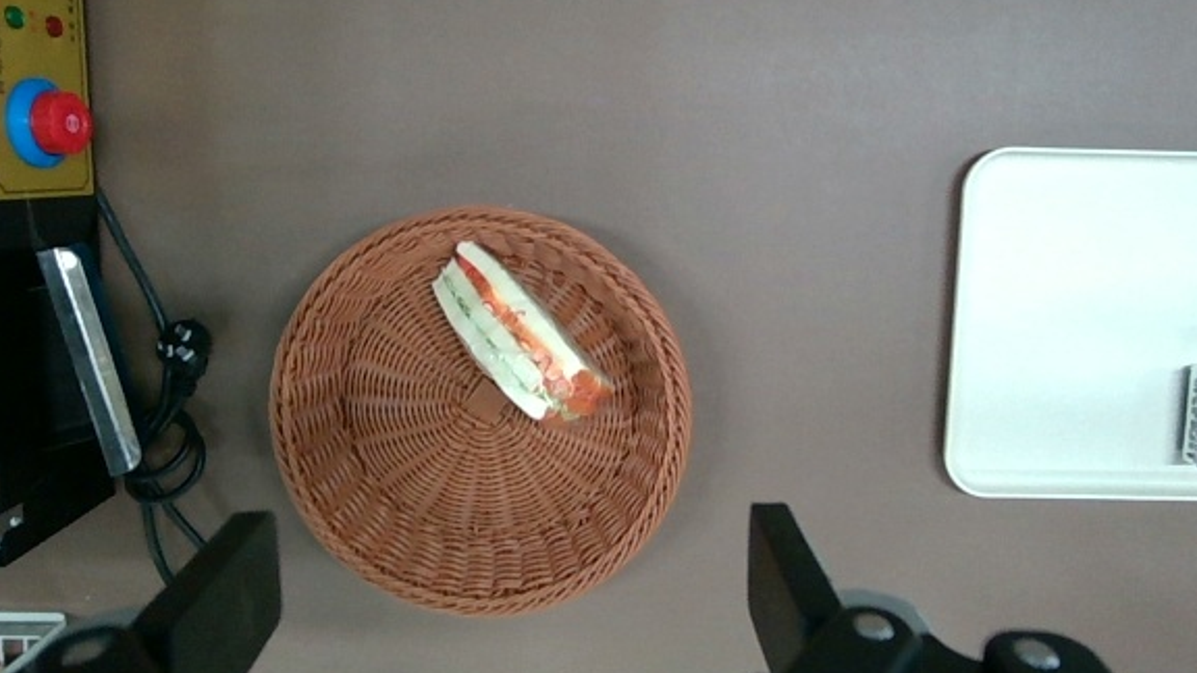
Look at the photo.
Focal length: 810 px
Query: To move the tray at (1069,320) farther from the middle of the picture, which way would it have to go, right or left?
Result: right
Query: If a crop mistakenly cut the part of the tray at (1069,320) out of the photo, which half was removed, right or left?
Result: right
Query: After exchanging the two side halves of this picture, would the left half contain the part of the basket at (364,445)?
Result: no
